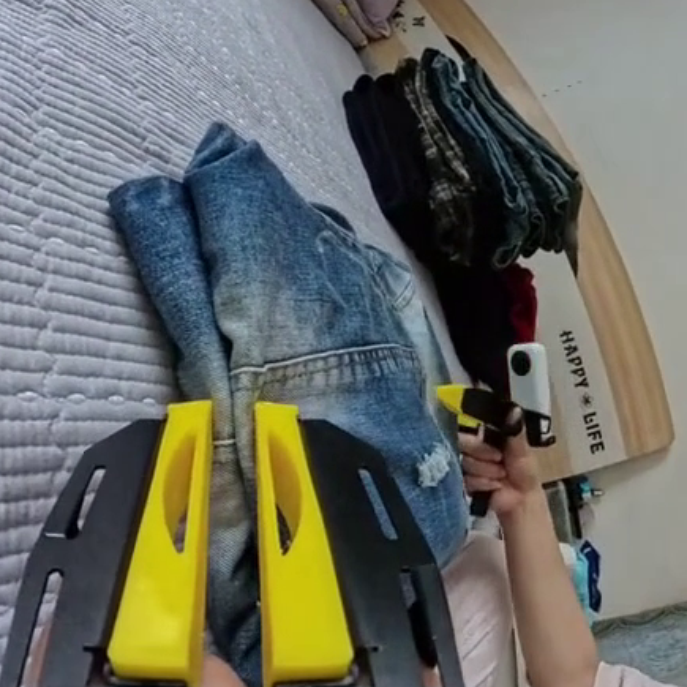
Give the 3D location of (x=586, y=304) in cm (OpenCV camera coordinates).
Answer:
(74.7, -13.0, 128.5)

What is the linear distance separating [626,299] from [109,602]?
4.995 feet

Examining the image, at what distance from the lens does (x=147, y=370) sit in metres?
0.18

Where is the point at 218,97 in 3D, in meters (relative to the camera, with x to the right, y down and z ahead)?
(-0.102, -0.225, 0.361)

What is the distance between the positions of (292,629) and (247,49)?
2.064 ft

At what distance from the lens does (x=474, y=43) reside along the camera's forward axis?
1503mm

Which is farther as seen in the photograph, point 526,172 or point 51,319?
point 526,172

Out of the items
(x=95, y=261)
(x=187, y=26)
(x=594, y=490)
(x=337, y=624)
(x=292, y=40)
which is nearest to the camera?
(x=337, y=624)

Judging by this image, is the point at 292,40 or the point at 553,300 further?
the point at 553,300

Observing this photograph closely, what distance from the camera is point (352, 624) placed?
64mm

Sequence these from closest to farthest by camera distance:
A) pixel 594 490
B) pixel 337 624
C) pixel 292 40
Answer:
pixel 337 624
pixel 292 40
pixel 594 490

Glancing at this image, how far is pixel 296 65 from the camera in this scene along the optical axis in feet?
2.32

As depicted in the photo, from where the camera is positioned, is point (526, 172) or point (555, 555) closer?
point (555, 555)

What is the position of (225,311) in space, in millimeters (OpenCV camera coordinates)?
(-51, -14, 187)

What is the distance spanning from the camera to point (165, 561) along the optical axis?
0.224 feet

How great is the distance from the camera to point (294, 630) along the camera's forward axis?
0.06 meters

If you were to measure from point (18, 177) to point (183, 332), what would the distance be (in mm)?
97

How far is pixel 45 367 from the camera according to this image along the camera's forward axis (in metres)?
0.13

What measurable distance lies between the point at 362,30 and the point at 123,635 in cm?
194.4

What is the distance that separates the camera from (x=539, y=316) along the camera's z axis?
131.3cm

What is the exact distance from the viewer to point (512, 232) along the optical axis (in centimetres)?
82.5
